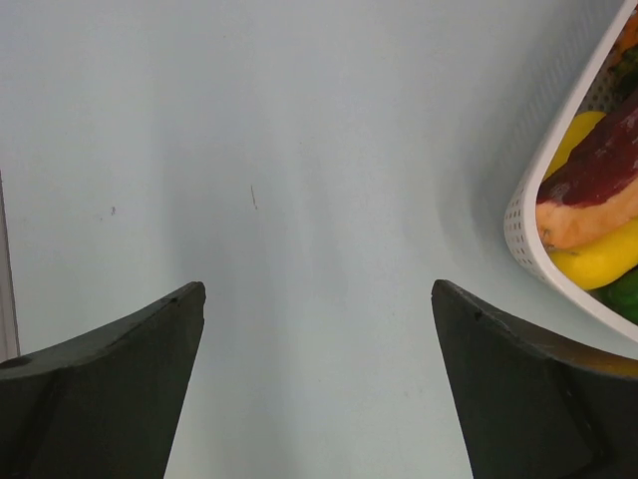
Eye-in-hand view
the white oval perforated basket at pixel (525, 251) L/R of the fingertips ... Right.
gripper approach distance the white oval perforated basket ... 11.8 cm.
